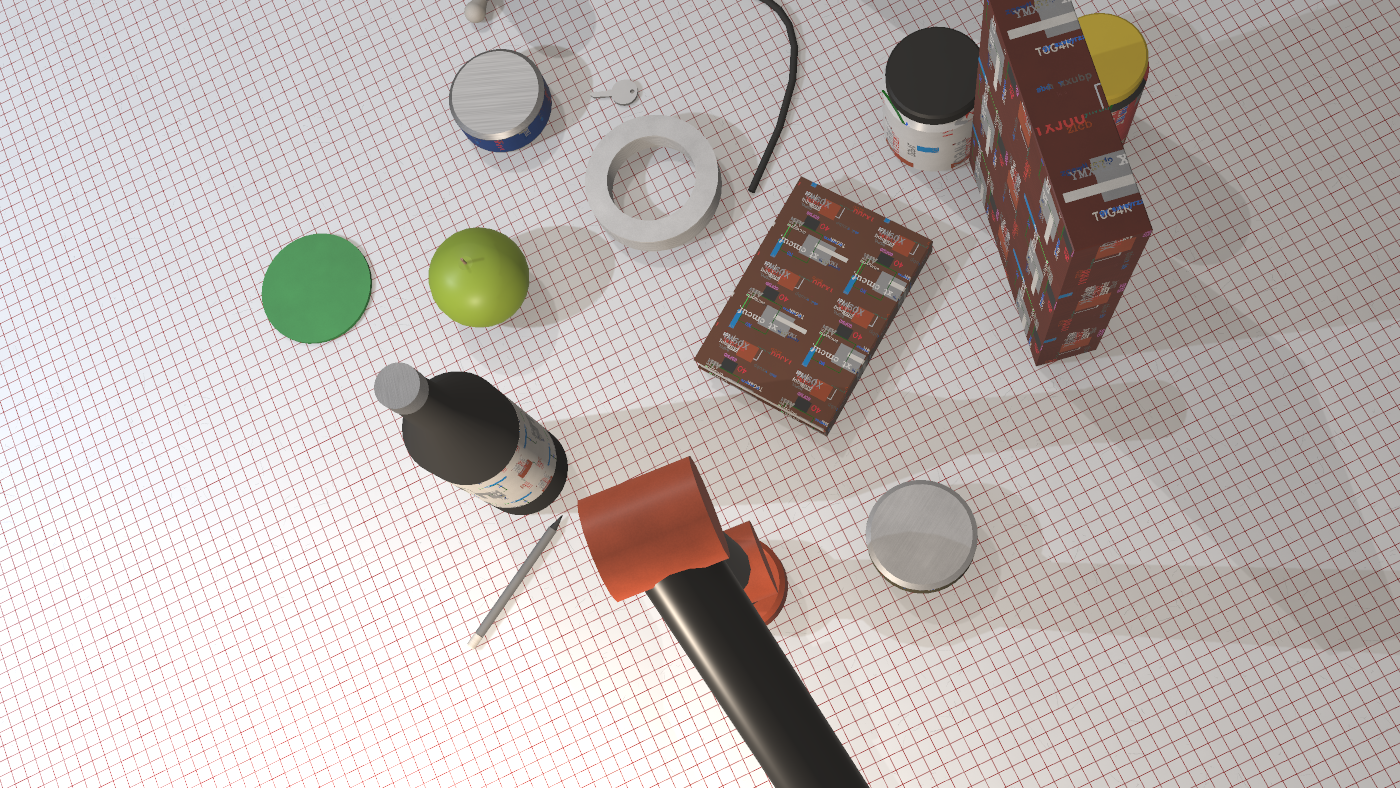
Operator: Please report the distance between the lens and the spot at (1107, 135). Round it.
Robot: 0.89 m
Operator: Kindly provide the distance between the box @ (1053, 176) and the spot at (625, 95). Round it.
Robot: 0.48 m
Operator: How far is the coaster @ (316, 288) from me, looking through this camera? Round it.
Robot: 1.25 m
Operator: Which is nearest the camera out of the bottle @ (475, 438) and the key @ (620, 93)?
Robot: the bottle
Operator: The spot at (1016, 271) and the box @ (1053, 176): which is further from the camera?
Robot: the spot at (1016, 271)
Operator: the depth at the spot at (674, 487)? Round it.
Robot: 0.71 m
